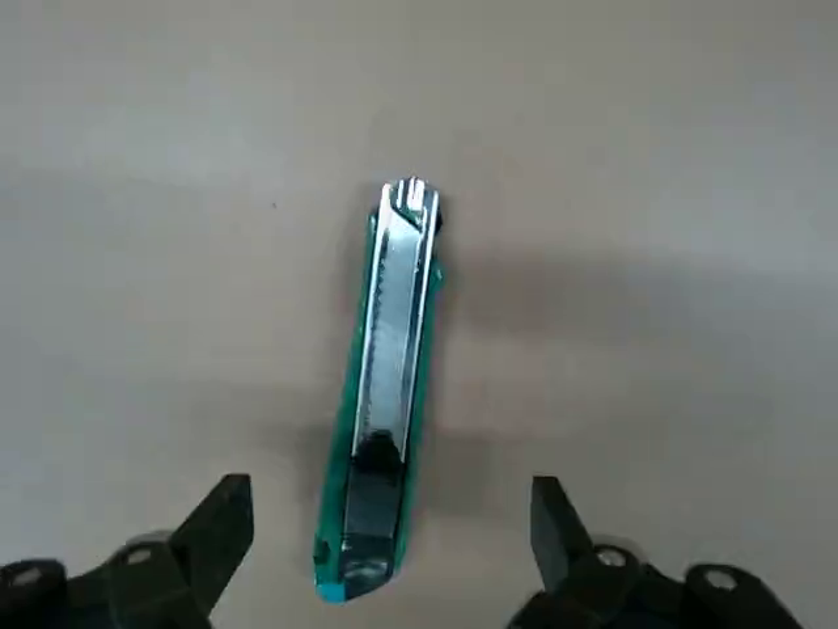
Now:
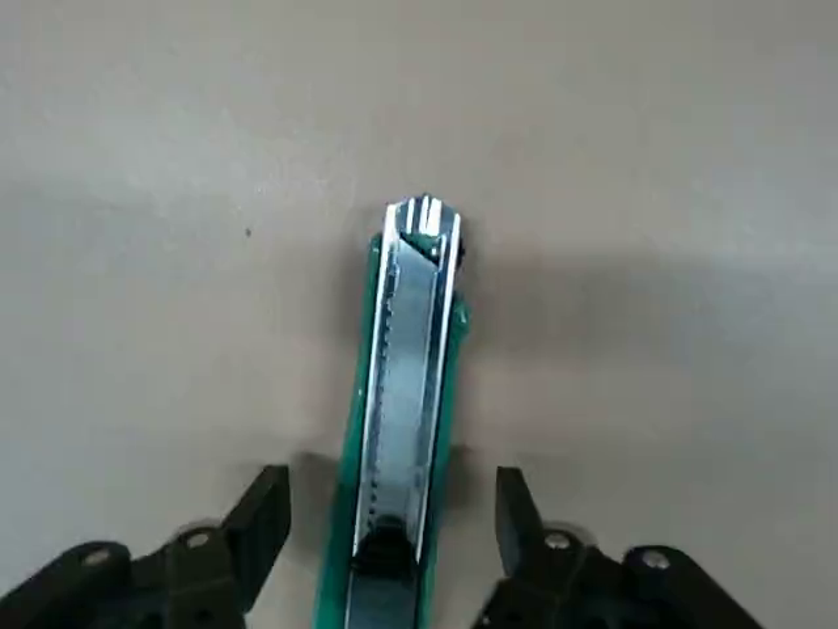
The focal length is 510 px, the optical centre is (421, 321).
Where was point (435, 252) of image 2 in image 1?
[419, 222]
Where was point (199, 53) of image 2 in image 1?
[234, 62]
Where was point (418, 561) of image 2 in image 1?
[404, 468]
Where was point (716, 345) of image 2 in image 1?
[644, 304]
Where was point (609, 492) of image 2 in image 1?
[558, 421]
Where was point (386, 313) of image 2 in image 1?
[382, 272]
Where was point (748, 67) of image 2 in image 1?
[670, 83]
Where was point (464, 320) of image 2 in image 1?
[440, 276]
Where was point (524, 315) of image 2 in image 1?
[491, 277]
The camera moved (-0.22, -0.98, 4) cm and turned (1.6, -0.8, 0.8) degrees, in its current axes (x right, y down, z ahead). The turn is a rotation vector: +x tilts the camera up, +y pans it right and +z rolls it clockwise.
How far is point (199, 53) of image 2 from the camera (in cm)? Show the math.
Match in image 1: (234, 62)
Lens distortion: small
Corrected for the turn = (234, 62) rotated by (-1.6, 0.8, -0.8) degrees = (241, 83)
Disparity in x = 241 - 199 = 42 px
Pixels from centre = 241 - 421 = -180 px
Depth = (focal length * move right - pixels from centre * move ahead) / disparity = (510 * (-0.22) - (-180) * 4) / 42 = (-112.2 - (-720)) / 42 = 607.8 / 42 = 14.5 cm
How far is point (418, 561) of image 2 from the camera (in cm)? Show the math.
Match in image 1: (404, 468)
Lens distortion: small
Corrected for the turn = (404, 468) rotated by (-1.6, 0.8, -0.8) degrees = (413, 484)
Disparity in y = 484 - 561 = -77 px
Pixels from centre = 484 - 321 = 163 px
Depth = (focal length * move down - pixels from centre * move ahead) / disparity = (510 * (-0.98) - 163 * 4) / (-77) = (-499.8 - 652) / (-77) = -1151.8 / (-77) = 15.0 cm
